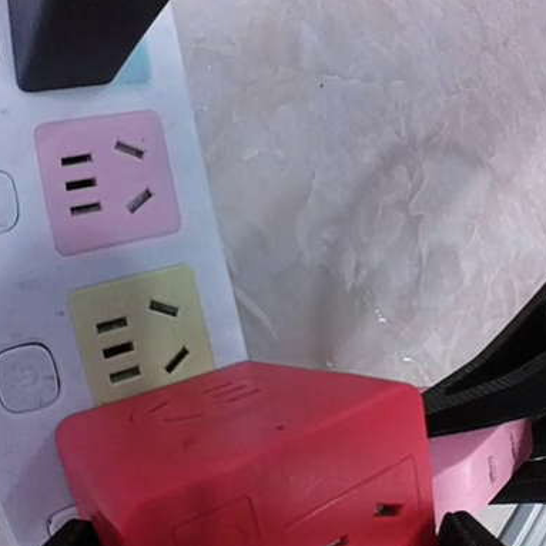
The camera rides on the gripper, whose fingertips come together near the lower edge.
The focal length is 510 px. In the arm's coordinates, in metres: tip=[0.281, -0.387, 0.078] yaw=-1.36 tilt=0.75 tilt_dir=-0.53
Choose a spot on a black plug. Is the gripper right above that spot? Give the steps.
Black plug: pixel (81, 7)
Where the gripper would land: (265, 543)
Error right in the image ≈ -0.039 m
Error up in the image ≈ 0.104 m
Image right, in the arm's axes = (cos(yaw), sin(yaw)) = (cos(-1.36), sin(-1.36)) = (0.209, -0.978)
Image up, in the arm's axes = (-sin(yaw), cos(yaw)) = (0.978, 0.209)
Move = error right · image right + error up · image up = -0.039 · (0.209, -0.978) + 0.104 · (0.978, 0.209) = (0.094, 0.060) m
New position = tip + move = (0.281, -0.387) + (0.094, 0.060) = (0.375, -0.327) m
Distance to move = √(0.094² + 0.060²) = 0.112 m
Lined up (within 0.02 m)? 0.112 ≥ 0.02, so no
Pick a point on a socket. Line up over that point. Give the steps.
Socket: pixel (104, 164)
Where the gripper would land: (265, 543)
Error right in the image ≈ -0.023 m
Error up in the image ≈ 0.086 m
Image right, in the arm's axes = (cos(yaw), sin(yaw)) = (cos(-1.36), sin(-1.36)) = (0.209, -0.978)
Image up, in the arm's axes = (-sin(yaw), cos(yaw)) = (0.978, 0.209)
Move = error right · image right + error up · image up = -0.023 · (0.209, -0.978) + 0.086 · (0.978, 0.209) = (0.079, 0.040) m
New position = tip + move = (0.281, -0.387) + (0.079, 0.040) = (0.360, -0.347) m
Distance to move = √(0.079² + 0.040²) = 0.089 m
Lined up already (within 0.02 m)? 0.089 ≥ 0.02, so no
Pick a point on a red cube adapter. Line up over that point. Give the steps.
Red cube adapter: pixel (255, 496)
Where the gripper would land: (265, 543)
Error right in the image ≈ -0.014 m
Error up in the image ≈ 0.019 m
Image right, in the arm's axes = (cos(yaw), sin(yaw)) = (cos(-1.36), sin(-1.36)) = (0.209, -0.978)
Image up, in the arm's axes = (-sin(yaw), cos(yaw)) = (0.978, 0.209)
Move = error right · image right + error up · image up = -0.014 · (0.209, -0.978) + 0.019 · (0.978, 0.209) = (0.016, 0.018) m
New position = tip + move = (0.281, -0.387) + (0.016, 0.018) = (0.297, -0.369) m
Distance to move = √(0.016² + 0.018²) = 0.024 m
Lined up already (within 0.02 m)? 0.024 ≥ 0.02, so no
